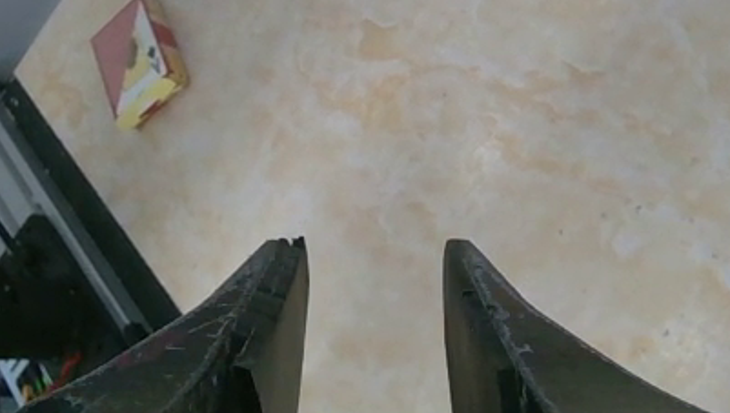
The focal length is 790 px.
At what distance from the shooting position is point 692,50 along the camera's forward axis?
1.393 ft

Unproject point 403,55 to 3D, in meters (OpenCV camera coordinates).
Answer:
(0.026, -0.102, 0.523)

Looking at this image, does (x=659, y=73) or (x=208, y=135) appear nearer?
(x=659, y=73)

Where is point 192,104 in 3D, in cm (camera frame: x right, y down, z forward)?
(-13.5, -8.1, 61.7)

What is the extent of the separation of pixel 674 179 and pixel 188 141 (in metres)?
0.363

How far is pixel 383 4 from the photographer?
1.768 ft

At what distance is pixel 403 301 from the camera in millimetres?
494

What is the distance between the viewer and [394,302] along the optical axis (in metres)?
0.497

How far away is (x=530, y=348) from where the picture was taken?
92 millimetres

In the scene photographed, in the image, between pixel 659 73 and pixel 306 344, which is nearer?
pixel 659 73

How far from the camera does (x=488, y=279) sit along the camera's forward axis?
118mm

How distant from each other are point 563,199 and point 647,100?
72 mm

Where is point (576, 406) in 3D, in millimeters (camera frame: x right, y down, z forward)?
(20, 19, 74)

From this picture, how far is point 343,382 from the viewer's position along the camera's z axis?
1.662 ft

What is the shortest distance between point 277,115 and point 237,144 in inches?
1.56

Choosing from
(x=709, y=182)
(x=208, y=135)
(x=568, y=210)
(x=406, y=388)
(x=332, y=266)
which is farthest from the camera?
(x=208, y=135)

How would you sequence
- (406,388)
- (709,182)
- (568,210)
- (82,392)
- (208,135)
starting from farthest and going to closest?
(208,135)
(406,388)
(568,210)
(709,182)
(82,392)

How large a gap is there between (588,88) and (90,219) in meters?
0.430

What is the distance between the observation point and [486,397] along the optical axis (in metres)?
0.092

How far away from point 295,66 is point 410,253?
170 millimetres

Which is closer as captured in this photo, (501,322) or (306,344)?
(501,322)

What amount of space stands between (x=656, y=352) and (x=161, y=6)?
47.1 centimetres

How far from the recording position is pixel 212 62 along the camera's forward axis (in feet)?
2.015
